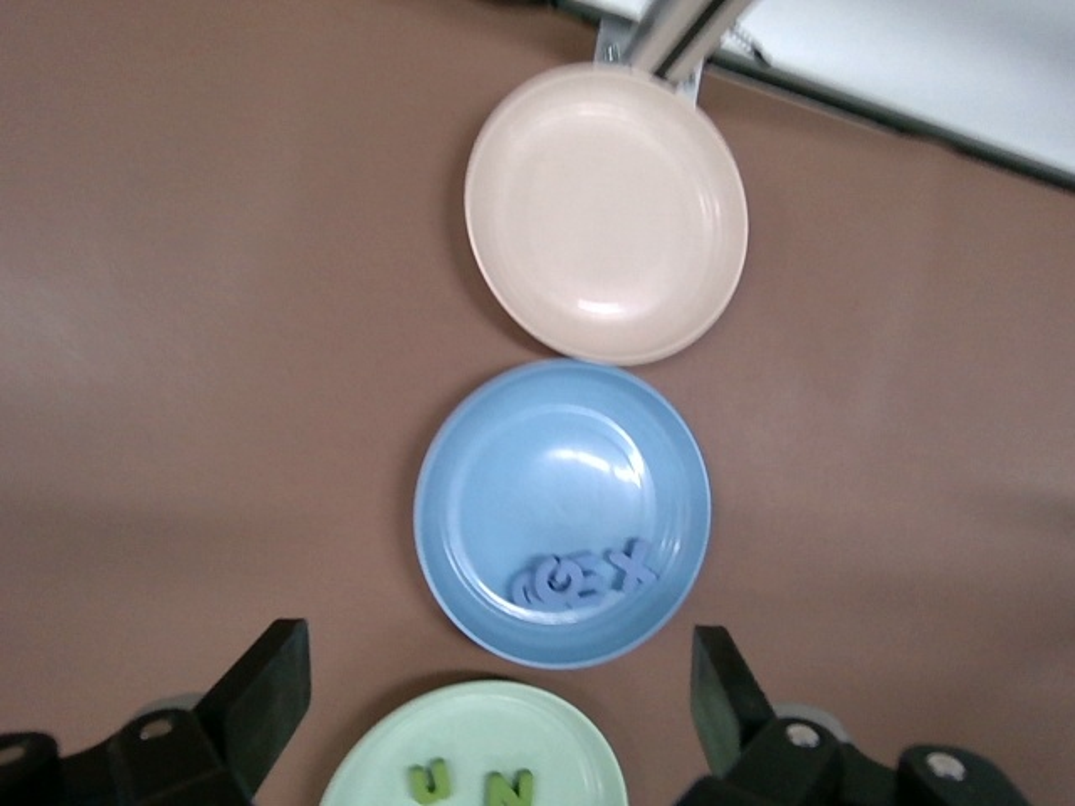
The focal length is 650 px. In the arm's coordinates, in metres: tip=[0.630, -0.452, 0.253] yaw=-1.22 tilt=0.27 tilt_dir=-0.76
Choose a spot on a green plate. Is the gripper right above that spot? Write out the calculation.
Green plate: pixel (491, 729)
Where the gripper would land: (431, 524)
Offset right in the picture ≈ 0.037 m
Offset up in the picture ≈ -0.137 m
Picture right, in the arm's axes = (cos(yaw), sin(yaw)) = (cos(-1.22), sin(-1.22)) = (0.344, -0.939)
Picture up, in the arm's axes = (-sin(yaw), cos(yaw)) = (0.939, 0.344)
Move = offset right × picture right + offset up × picture up = 0.037 × (0.344, -0.939) + (-0.137) × (0.939, 0.344) = (-0.116, -0.082) m
Goal = tip + move = (0.630, -0.452) + (-0.116, -0.082) = (0.514, -0.534) m
Length of the move = √((-0.116)² + (-0.082)²) = 0.142 m
Lined up (within 0.02 m)? 0.142 ≥ 0.02, so no
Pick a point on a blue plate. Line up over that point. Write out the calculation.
Blue plate: pixel (561, 499)
Where the gripper would land: (431, 524)
Offset right in the picture ≈ 0.087 m
Offset up in the picture ≈ 0.011 m
Picture right, in the arm's axes = (cos(yaw), sin(yaw)) = (cos(-1.22), sin(-1.22)) = (0.344, -0.939)
Picture up, in the arm's axes = (-sin(yaw), cos(yaw)) = (0.939, 0.344)
Move = offset right × picture right + offset up × picture up = 0.087 × (0.344, -0.939) + 0.011 × (0.939, 0.344) = (0.040, -0.078) m
Goal = tip + move = (0.630, -0.452) + (0.040, -0.078) = (0.670, -0.530) m
Length of the move = √(0.040² + (-0.078)²) = 0.088 m
Lined up already (within 0.02 m)? 0.088 ≥ 0.02, so no
